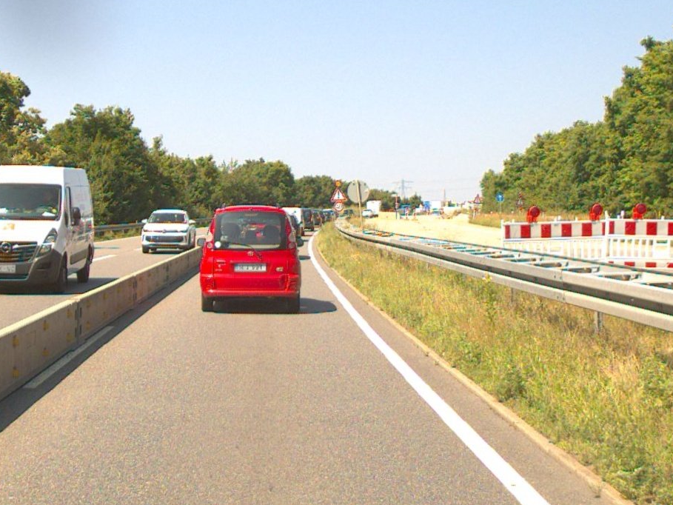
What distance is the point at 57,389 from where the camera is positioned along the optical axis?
10495 millimetres

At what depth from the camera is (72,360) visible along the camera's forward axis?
12516mm

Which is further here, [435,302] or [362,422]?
[435,302]

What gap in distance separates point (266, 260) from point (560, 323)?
6.92 meters

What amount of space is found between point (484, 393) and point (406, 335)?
202 inches

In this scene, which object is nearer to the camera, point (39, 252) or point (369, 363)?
point (369, 363)

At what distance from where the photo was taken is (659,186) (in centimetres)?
6235

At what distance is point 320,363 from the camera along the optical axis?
12627mm

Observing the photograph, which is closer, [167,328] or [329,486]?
[329,486]

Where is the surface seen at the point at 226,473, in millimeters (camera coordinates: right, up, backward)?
(-661, -1263, -7174)

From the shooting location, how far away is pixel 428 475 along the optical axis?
23.6 ft

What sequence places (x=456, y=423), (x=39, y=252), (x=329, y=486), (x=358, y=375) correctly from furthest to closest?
(x=39, y=252) > (x=358, y=375) > (x=456, y=423) > (x=329, y=486)

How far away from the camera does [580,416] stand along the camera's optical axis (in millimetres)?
8568

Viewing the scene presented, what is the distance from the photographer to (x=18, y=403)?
9.66 metres

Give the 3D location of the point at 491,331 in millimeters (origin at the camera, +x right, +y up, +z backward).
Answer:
(1682, -814, -13139)

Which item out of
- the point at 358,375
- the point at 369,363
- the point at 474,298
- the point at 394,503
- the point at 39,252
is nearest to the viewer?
the point at 394,503

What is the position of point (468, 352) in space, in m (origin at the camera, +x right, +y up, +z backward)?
(1.29, -0.93, -11.90)

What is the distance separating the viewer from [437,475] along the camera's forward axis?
23.8ft

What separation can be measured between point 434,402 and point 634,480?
3476mm

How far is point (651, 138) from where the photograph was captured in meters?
63.3

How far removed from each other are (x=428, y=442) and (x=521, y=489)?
143 cm

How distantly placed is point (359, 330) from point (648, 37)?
64.5 meters

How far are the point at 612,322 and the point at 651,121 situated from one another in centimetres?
5393
